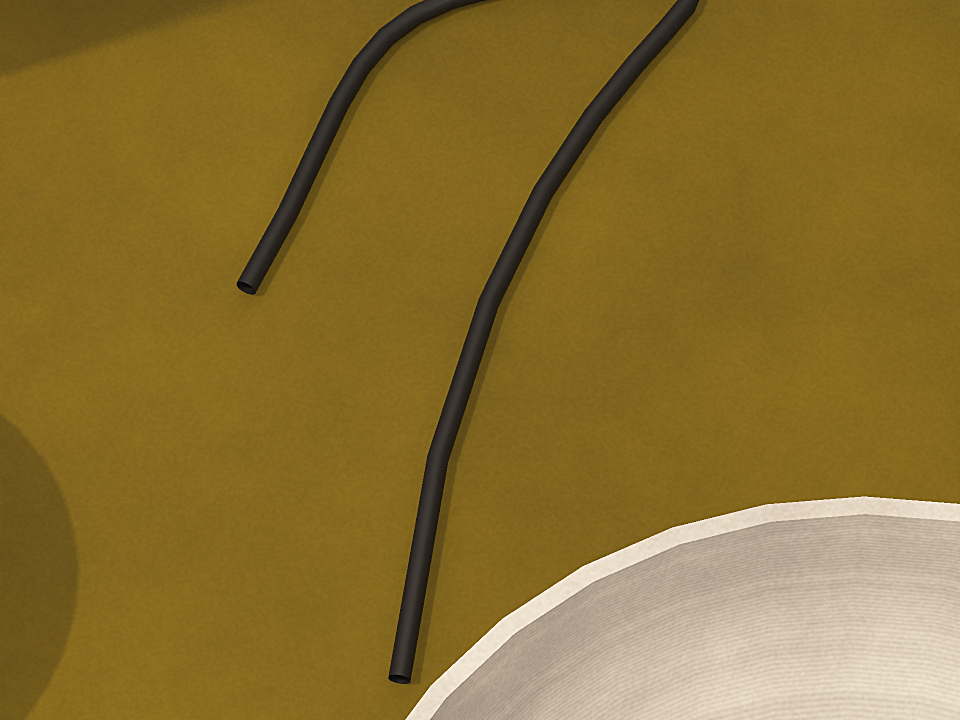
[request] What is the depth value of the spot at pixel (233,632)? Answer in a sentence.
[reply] The spot at pixel (233,632) sits 506mm from the camera.
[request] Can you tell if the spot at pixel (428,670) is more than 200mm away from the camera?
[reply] yes
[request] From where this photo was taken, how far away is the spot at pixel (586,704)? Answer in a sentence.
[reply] Relative to the camera, the spot at pixel (586,704) sits at a depth of 468mm.
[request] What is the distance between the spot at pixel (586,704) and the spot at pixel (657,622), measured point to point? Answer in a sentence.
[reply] The actual distance between the spot at pixel (586,704) and the spot at pixel (657,622) is close to 17mm.
